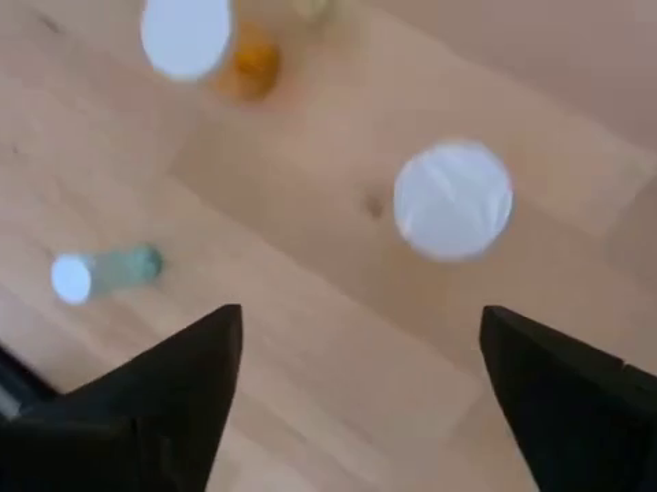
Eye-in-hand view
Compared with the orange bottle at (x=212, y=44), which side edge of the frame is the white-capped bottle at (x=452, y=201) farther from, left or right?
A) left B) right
A
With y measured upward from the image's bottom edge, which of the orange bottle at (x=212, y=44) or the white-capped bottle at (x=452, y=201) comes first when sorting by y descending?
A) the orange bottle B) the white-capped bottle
A
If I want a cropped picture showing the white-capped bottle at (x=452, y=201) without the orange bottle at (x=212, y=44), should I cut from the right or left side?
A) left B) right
A
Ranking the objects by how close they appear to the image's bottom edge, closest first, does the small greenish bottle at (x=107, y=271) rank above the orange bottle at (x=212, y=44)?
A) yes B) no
A
